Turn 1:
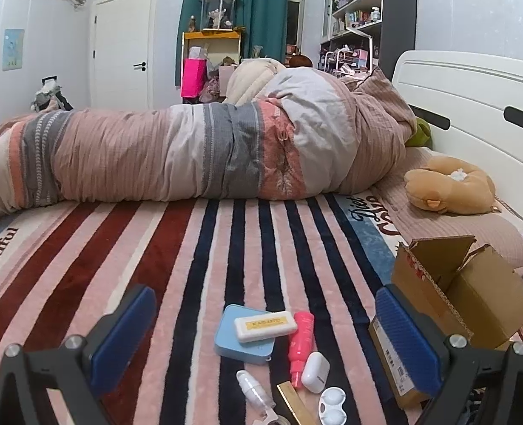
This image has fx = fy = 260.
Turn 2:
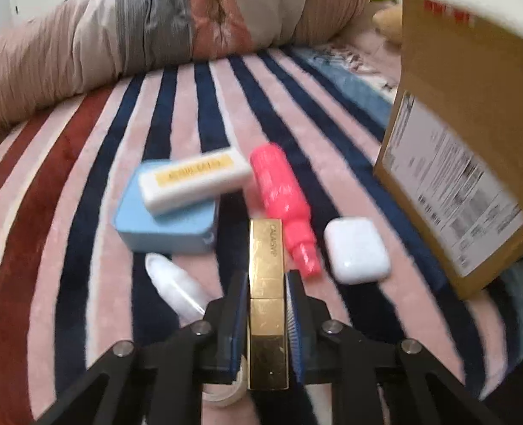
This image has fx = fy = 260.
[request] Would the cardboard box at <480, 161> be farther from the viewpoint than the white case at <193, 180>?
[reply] No.
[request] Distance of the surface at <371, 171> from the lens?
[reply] Close to 0.244 m.
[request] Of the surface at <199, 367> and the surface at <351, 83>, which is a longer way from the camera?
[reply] I think the surface at <351, 83>.
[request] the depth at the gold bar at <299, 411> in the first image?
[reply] 0.239 m.
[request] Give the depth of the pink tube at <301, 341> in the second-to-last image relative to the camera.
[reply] Maybe 0.324 m.
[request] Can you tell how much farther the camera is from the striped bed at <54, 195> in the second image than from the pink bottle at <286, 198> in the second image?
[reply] Looks like 0.039 m.
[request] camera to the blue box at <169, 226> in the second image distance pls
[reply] About 0.173 m from the camera.
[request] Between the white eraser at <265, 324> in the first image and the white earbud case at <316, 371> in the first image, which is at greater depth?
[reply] Probably the white eraser.
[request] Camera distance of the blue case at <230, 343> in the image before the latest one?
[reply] 0.315 m from the camera.
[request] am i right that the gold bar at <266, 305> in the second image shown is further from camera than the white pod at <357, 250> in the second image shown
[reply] No.
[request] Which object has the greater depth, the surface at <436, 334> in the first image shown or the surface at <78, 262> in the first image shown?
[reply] The surface at <78, 262> in the first image shown, it's more distant.
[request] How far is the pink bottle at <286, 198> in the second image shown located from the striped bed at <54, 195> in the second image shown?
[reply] That's roughly 0.257 m.
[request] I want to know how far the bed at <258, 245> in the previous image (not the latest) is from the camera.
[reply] The bed at <258, 245> in the previous image (not the latest) sits about 0.553 m away.
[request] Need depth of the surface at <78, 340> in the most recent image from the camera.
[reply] Its depth is about 0.133 m.
